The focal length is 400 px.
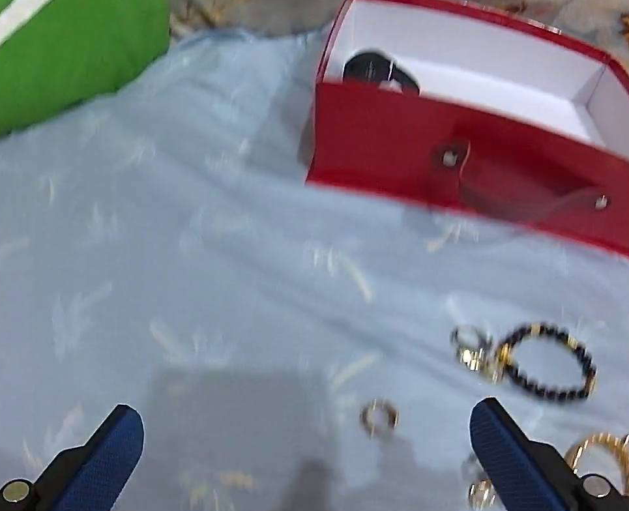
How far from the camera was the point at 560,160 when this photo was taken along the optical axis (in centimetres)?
23.3

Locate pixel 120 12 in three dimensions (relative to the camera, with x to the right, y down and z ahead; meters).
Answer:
(-0.236, -0.308, 0.390)

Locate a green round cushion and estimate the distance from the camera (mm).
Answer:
(36, 33), 323 mm

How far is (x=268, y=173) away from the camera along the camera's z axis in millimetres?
308

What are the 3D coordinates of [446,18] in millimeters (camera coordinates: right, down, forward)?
(149, -269, 379)

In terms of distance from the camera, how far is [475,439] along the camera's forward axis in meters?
0.103

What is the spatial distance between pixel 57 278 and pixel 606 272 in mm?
410

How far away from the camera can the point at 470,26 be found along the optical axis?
0.379 meters

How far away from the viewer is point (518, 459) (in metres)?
0.076

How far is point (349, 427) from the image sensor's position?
0.181 m

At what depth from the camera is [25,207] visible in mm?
273

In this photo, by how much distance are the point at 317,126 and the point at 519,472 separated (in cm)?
23.9

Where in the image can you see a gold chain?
[607, 453]

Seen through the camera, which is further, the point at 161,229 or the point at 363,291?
the point at 161,229

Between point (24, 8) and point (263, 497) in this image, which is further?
point (24, 8)

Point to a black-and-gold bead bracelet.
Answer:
[555, 362]

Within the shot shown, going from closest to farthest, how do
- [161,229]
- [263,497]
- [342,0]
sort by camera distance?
[263,497], [161,229], [342,0]

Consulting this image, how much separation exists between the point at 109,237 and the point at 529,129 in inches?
11.42

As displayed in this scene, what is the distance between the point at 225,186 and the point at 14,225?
0.594 feet

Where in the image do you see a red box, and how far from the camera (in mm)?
(434, 163), 267 mm

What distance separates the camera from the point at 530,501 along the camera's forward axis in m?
0.067
